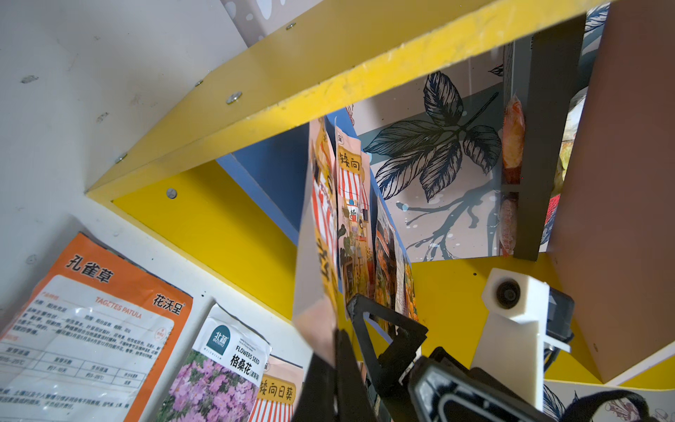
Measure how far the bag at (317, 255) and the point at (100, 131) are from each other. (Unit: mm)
approx. 221 mm
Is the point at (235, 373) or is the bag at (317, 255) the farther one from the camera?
the point at (235, 373)
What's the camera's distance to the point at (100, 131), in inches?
approx. 7.5 in
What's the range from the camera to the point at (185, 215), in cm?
approx. 23.3 cm
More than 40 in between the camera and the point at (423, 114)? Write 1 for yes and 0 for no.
0
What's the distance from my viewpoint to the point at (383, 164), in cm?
approx. 57.6 cm
